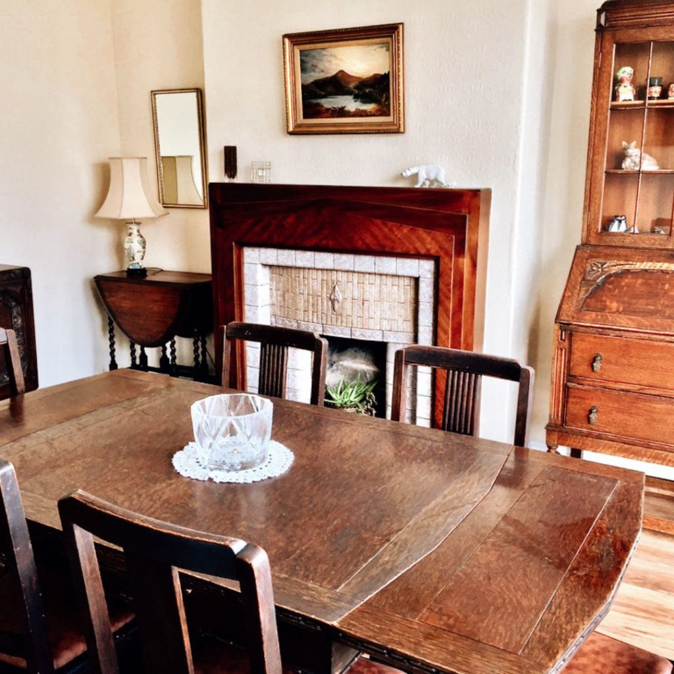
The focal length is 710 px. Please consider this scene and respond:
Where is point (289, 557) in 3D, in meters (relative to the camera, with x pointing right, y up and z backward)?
(-0.08, -0.38, -1.24)

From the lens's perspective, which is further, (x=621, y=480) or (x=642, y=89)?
(x=642, y=89)

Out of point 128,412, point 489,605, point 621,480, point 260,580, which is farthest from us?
point 128,412

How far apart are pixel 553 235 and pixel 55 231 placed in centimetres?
275

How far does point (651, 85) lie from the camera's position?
9.71 feet

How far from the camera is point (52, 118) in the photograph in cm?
400

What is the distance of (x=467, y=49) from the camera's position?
3082 millimetres

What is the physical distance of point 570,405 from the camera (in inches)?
116

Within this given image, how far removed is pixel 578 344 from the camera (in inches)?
114

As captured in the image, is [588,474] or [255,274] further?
[255,274]

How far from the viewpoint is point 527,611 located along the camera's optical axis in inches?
43.1

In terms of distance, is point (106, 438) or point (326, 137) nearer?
point (106, 438)

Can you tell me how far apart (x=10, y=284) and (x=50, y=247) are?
0.60m

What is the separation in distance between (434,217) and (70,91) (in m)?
2.37

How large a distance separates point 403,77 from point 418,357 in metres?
1.72

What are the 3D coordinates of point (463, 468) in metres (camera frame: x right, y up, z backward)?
(0.29, -0.30, -1.60)

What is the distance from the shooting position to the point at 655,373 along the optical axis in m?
2.76

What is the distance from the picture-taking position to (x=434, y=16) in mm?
3115

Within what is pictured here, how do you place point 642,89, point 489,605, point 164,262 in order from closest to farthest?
point 489,605
point 642,89
point 164,262

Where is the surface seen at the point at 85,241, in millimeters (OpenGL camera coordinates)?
(-1510, 576, -4289)

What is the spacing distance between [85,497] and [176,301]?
2966 millimetres

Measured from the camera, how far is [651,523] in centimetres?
284

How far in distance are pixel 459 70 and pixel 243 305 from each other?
60.3 inches
